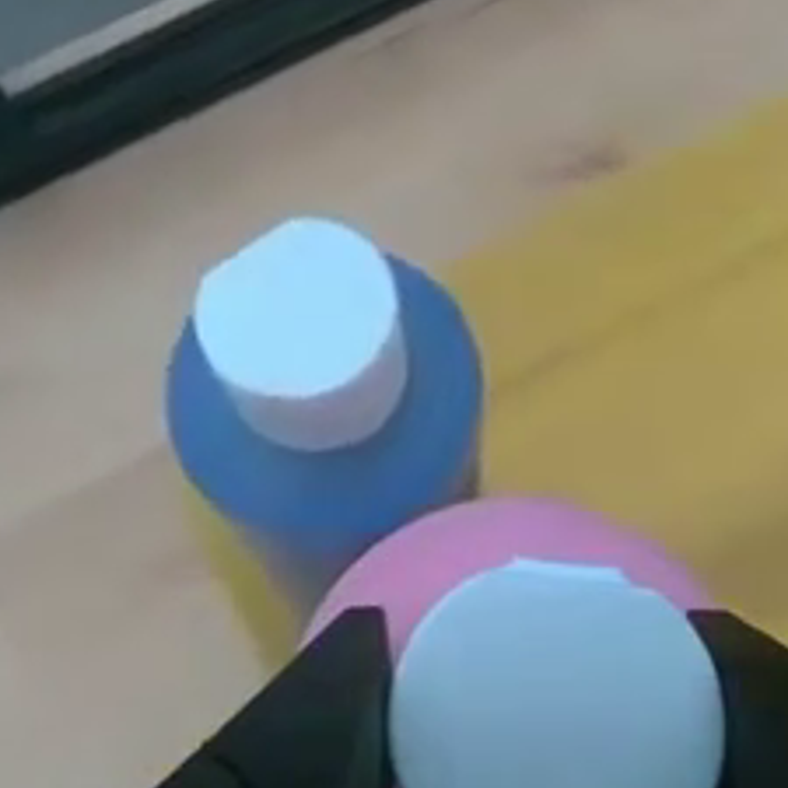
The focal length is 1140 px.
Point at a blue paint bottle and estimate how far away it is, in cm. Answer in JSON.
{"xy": [330, 386], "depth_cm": 16.2}
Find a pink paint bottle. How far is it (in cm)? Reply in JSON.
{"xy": [516, 740], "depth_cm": 9.1}
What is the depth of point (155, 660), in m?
0.299
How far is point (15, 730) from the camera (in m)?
0.294
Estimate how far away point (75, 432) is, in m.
0.320
